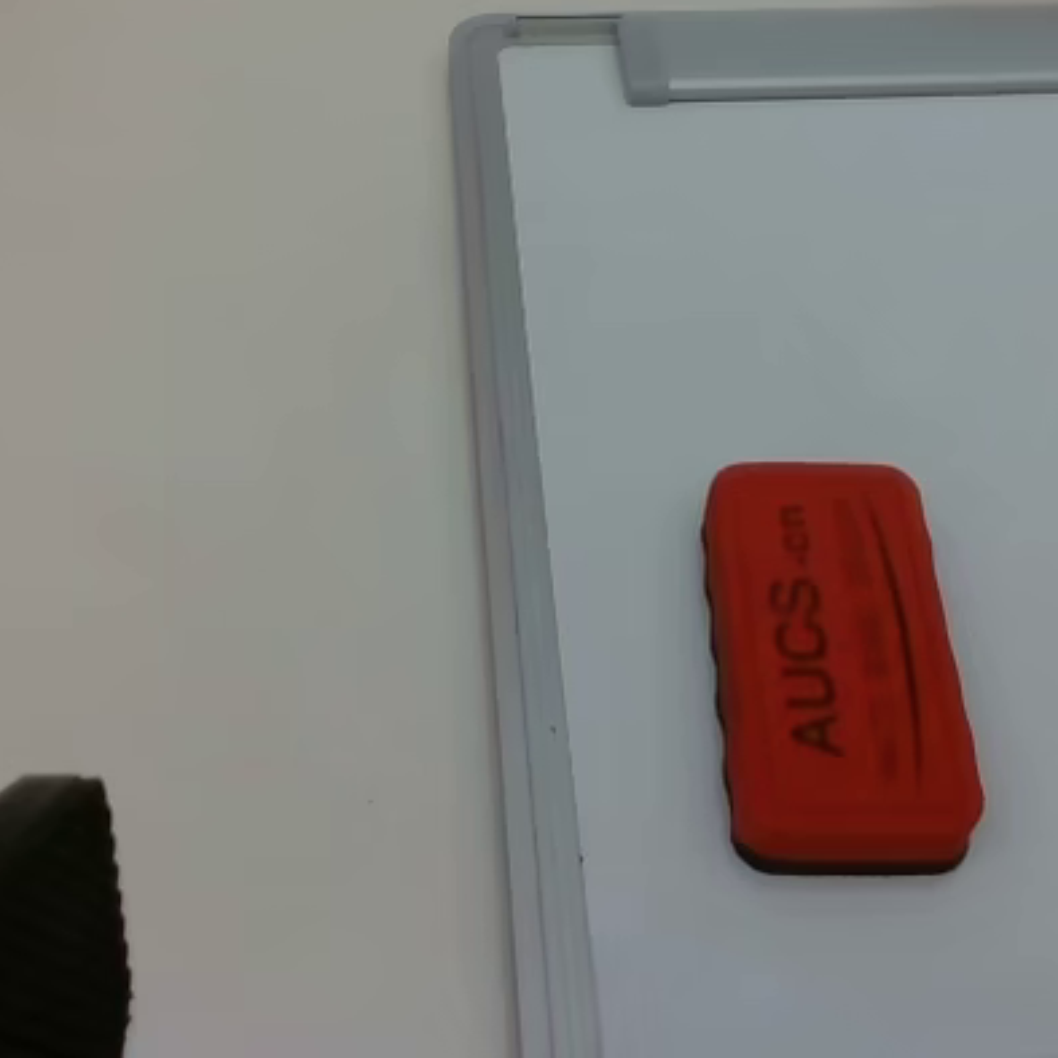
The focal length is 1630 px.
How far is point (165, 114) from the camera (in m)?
0.551
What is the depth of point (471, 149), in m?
0.546
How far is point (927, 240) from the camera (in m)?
0.531
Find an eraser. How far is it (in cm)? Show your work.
Position in the image: (852, 777)
Edge pixels: (718, 680), (951, 657)
Apparent span = √((951 - 718)² + (680 - 657)²) = 234 px
Physical span ≈ 5.8 cm
Depth = focal length × physical span / apparent span = 1630 × 5.8 / 234 = 40.4 cm
